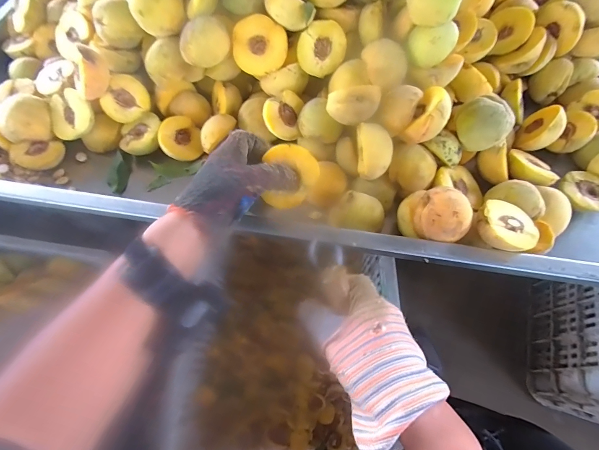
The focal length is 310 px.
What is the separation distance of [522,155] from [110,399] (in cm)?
54.1

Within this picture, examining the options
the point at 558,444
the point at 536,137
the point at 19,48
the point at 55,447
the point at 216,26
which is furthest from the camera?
the point at 19,48

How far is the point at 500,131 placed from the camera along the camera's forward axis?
0.380 metres

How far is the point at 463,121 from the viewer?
15.45 inches

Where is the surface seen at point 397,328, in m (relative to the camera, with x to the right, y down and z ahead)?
(0.075, 0.080, 0.239)

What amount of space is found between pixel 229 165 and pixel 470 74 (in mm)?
344

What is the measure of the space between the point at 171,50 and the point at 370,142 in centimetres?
30.3

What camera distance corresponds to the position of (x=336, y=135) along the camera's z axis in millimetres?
424

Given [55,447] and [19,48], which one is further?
[19,48]

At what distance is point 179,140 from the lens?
46.5 cm

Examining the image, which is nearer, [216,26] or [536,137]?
[216,26]

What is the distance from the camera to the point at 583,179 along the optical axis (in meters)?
0.412

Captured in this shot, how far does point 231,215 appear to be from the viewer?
0.302m

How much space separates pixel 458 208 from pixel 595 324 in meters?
0.464

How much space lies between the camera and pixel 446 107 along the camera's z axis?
0.357m

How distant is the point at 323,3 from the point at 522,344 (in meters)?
0.794

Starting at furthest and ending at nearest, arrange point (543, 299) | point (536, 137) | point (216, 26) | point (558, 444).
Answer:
point (543, 299)
point (536, 137)
point (216, 26)
point (558, 444)

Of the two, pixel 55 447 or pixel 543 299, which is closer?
pixel 55 447

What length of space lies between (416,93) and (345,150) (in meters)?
0.109

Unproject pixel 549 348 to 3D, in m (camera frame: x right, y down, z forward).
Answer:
(0.524, 0.259, 0.648)

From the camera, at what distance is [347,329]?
24.7 centimetres

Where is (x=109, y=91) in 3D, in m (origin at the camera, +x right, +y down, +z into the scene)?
(-0.277, -0.195, 0.451)

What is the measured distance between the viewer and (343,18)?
41.0 cm
